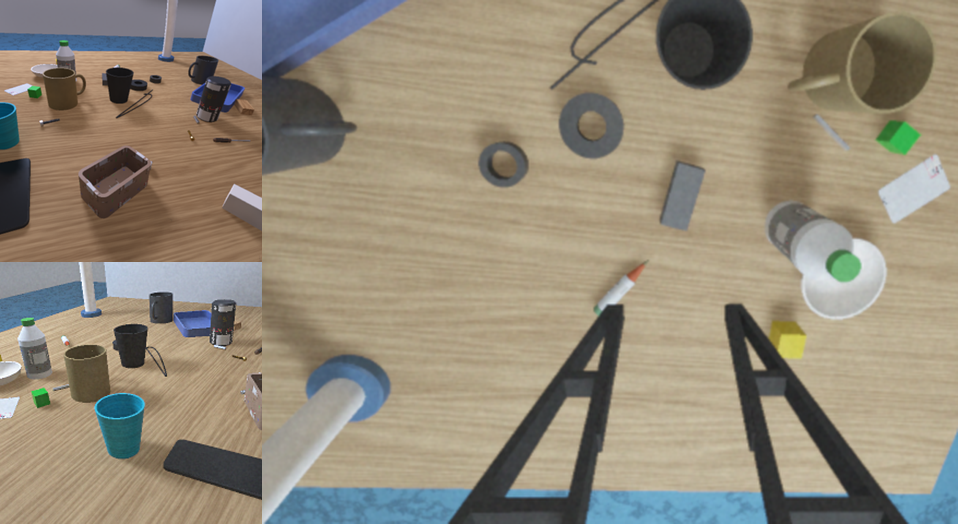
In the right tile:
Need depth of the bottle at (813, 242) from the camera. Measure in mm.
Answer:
Its depth is about 382 mm.
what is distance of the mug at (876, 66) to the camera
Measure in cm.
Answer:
Depth: 40.4 cm.
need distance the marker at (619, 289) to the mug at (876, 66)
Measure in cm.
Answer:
Straight line: 40.5 cm.
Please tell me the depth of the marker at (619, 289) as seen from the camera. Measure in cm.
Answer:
I'd say 51.5 cm.
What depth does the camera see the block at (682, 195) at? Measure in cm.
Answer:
Looks like 46.0 cm.
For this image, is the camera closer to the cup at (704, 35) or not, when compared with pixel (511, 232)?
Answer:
yes
